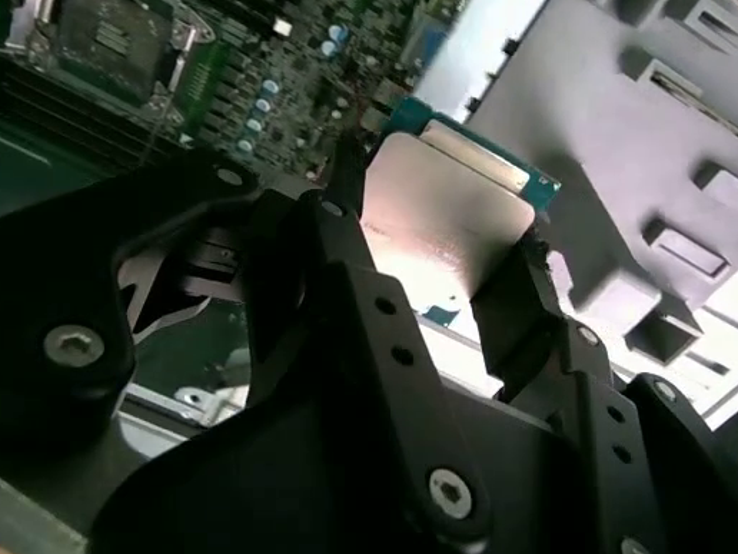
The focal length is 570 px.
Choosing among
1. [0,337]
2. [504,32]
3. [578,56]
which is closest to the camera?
[0,337]

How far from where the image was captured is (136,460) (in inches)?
2.62

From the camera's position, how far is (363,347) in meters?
0.08

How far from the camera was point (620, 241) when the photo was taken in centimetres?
26.5

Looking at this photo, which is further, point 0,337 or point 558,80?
point 558,80

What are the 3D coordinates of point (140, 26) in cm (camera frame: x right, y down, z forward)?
(-12.8, -14.1, 31.7)

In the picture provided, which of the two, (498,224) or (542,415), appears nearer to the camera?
(542,415)

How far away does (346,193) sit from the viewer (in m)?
0.12

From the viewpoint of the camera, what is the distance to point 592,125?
338 millimetres

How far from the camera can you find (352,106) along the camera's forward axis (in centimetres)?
32.7

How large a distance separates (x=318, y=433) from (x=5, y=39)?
36.4cm

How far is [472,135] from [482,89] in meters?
0.21

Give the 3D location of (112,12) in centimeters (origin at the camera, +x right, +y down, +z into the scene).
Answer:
(-14.3, -14.8, 31.4)

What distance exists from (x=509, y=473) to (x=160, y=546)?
0.04 m

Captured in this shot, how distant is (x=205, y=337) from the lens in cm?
30.5

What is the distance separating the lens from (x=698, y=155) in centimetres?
34.2

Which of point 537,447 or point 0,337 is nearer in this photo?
point 0,337

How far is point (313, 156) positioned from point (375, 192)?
0.22 m

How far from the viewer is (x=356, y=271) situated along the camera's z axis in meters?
0.09

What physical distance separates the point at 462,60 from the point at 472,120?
181mm

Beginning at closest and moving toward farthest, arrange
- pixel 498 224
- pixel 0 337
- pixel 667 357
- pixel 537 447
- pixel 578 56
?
1. pixel 0 337
2. pixel 537 447
3. pixel 498 224
4. pixel 578 56
5. pixel 667 357

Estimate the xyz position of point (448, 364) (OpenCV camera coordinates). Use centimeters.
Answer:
(6.3, 6.8, 44.7)

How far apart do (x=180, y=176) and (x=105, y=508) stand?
6.1cm
